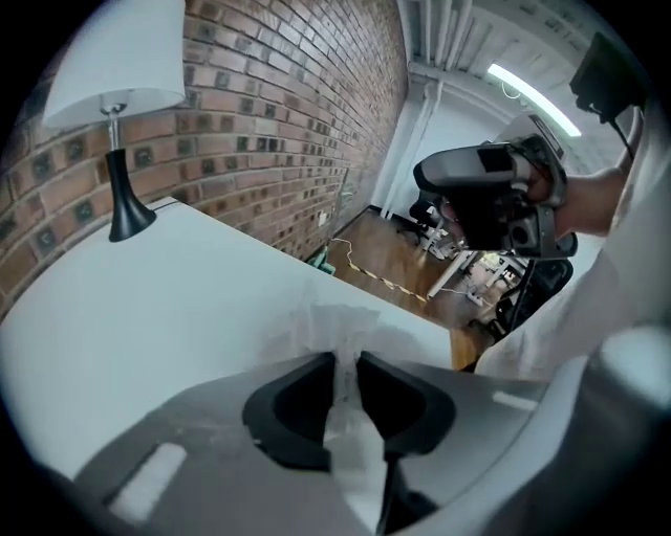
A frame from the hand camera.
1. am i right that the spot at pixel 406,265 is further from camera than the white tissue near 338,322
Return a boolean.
true
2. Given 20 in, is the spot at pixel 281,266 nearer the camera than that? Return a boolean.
true
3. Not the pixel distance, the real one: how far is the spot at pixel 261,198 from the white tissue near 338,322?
24.8 in
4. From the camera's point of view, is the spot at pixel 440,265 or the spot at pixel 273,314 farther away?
the spot at pixel 440,265
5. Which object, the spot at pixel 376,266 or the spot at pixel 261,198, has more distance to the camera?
the spot at pixel 376,266
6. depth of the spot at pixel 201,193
13.0 in
